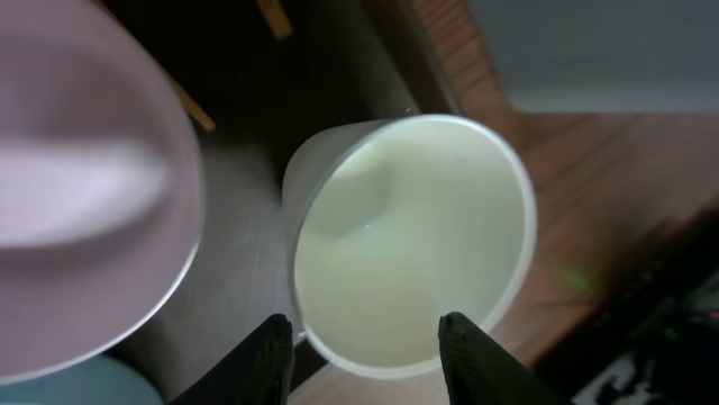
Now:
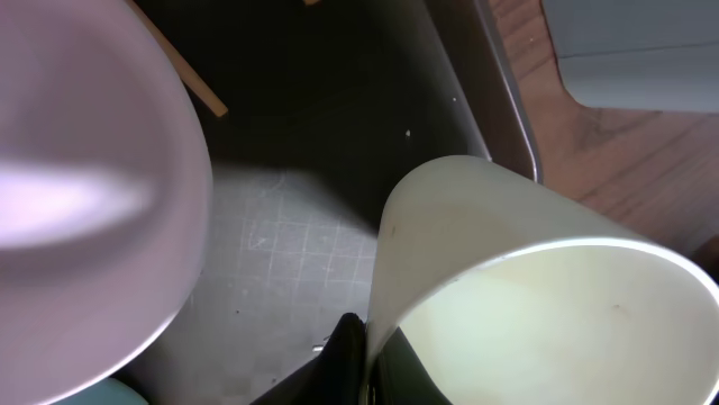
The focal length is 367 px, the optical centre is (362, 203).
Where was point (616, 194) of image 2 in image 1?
[561, 188]
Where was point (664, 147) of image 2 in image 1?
[599, 146]
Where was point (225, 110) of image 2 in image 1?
[213, 125]
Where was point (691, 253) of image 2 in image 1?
[638, 240]
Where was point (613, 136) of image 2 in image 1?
[552, 138]
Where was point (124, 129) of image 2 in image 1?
[130, 146]
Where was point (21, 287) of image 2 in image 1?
[46, 280]
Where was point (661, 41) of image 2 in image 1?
[564, 58]
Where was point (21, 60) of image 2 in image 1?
[50, 93]
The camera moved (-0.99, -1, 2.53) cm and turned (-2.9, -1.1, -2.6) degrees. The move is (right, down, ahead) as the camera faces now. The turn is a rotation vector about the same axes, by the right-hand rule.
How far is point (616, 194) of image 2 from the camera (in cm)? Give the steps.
In image 1: (561, 188)
Lens distortion: small
Corrected for the turn = (561, 188) rotated by (2.9, 1.1, 2.6) degrees = (572, 178)
Disparity in x = 572 - 616 = -44 px
Pixels from centre = 572 - 362 = 210 px
Depth = (focal length × move right - pixels from centre × move ahead) / disparity = (367 × (-0.99) - 210 × 2.53) / (-44) = (-363.33 - 531.3) / (-44) = -894.63 / (-44) = 20.3 cm
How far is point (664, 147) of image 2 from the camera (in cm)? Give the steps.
In image 1: (599, 146)
Lens distortion: small
Corrected for the turn = (599, 146) rotated by (2.9, 1.1, 2.6) degrees = (614, 137)
Disparity in x = 614 - 664 = -50 px
Pixels from centre = 614 - 362 = 252 px
Depth = (focal length × move right - pixels from centre × move ahead) / disparity = (367 × (-0.99) - 252 × 2.53) / (-50) = (-363.33 - 637.56) / (-50) = -1000.89 / (-50) = 20.0 cm
